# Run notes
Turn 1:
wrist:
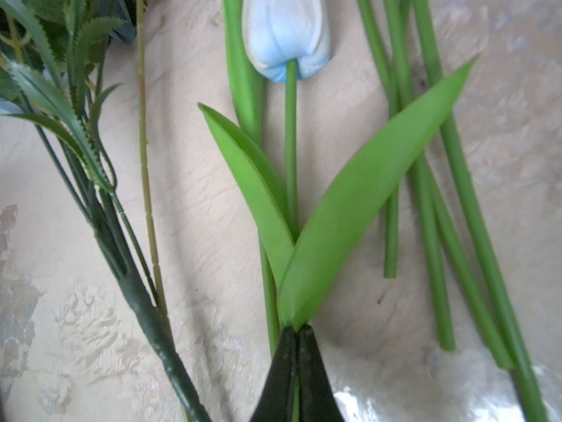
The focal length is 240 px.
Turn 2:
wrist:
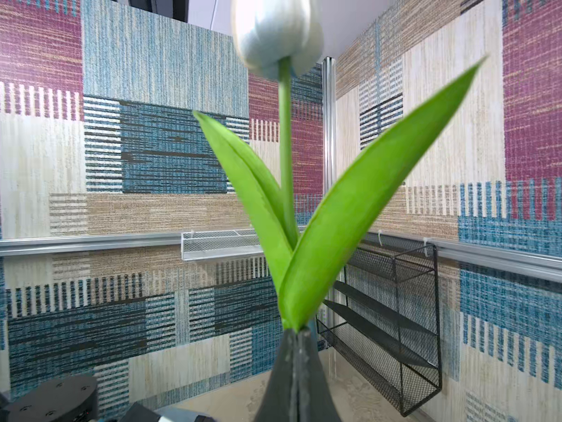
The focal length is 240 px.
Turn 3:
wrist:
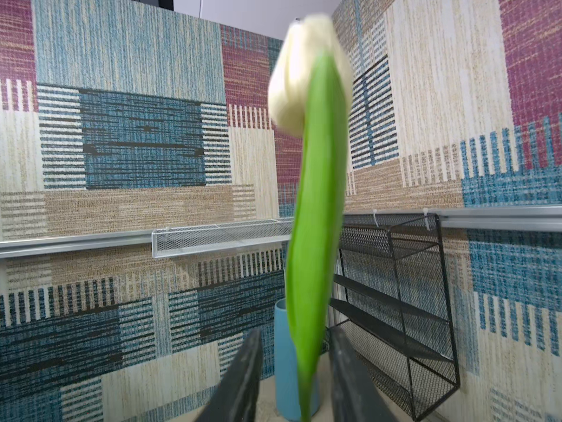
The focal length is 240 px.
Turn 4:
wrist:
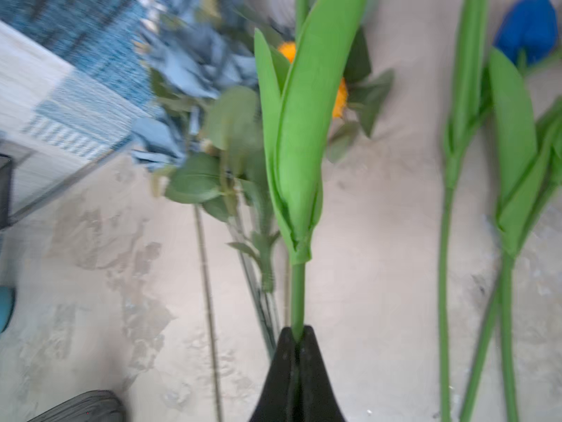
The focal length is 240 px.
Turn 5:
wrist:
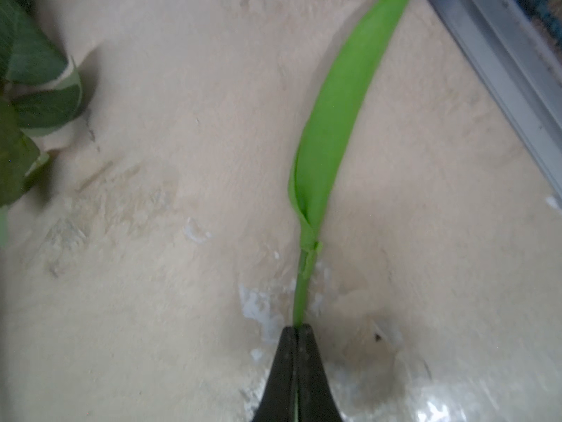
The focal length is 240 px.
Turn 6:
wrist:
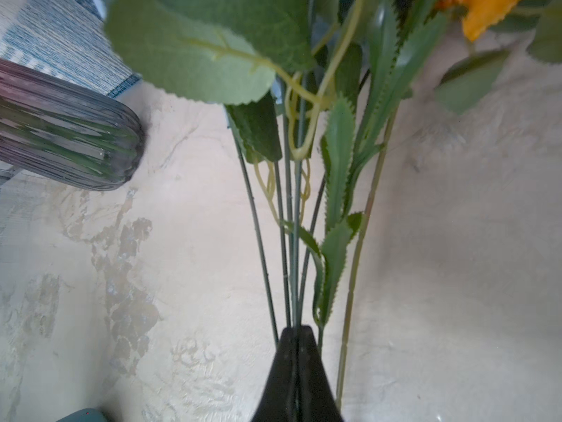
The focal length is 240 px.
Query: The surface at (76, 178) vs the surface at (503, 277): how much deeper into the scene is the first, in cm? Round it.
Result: 16cm
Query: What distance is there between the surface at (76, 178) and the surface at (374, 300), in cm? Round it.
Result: 32cm
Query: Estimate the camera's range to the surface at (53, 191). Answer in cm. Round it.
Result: 43cm
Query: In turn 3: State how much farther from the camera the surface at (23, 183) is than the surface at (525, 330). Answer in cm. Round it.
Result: 19cm
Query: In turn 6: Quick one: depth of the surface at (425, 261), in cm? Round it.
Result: 12cm
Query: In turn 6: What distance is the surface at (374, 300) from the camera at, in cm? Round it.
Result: 13cm
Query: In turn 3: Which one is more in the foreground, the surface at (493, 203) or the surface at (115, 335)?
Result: The surface at (493, 203)
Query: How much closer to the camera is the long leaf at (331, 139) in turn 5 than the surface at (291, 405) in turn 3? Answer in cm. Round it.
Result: 40cm
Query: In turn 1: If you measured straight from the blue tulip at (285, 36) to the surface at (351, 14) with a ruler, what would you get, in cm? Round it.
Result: 4cm
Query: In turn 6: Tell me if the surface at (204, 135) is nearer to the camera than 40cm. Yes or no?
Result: Yes
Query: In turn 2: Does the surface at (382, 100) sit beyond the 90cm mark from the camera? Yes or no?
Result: No
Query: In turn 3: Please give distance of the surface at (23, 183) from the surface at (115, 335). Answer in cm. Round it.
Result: 36cm
